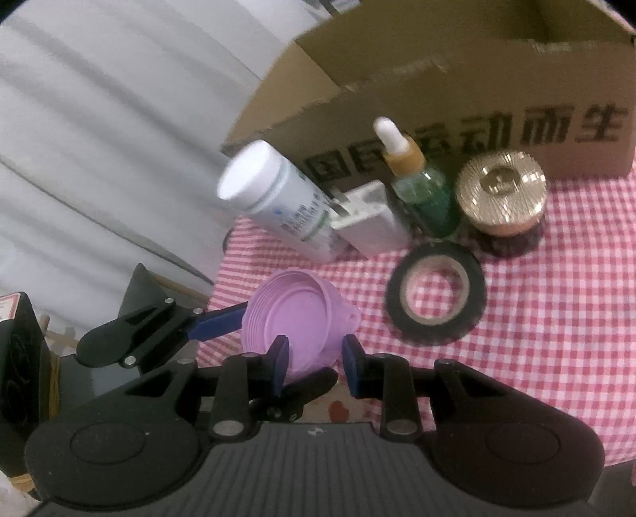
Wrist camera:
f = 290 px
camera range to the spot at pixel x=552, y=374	11.6 centimetres
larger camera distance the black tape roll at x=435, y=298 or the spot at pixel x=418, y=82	the black tape roll at x=435, y=298
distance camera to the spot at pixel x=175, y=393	6.6 centimetres
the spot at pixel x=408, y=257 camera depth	19.2 centimetres
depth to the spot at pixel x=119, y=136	85.9 centimetres
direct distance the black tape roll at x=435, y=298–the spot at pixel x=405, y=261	3.2 centimetres
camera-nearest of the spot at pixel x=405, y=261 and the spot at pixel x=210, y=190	the spot at pixel x=405, y=261
